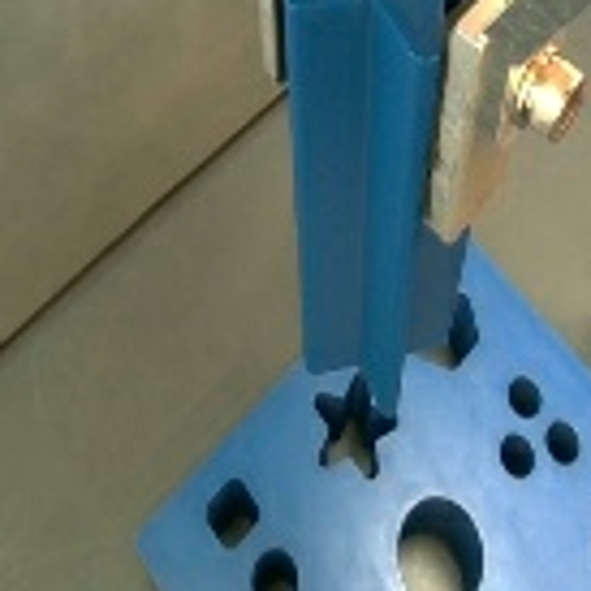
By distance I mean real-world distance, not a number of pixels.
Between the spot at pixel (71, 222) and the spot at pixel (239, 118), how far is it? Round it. 5 inches
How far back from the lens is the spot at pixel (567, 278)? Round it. 18 inches
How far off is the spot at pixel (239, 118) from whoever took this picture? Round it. 20 inches
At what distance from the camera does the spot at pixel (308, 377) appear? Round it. 15 inches
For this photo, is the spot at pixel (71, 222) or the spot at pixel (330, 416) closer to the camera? the spot at pixel (330, 416)
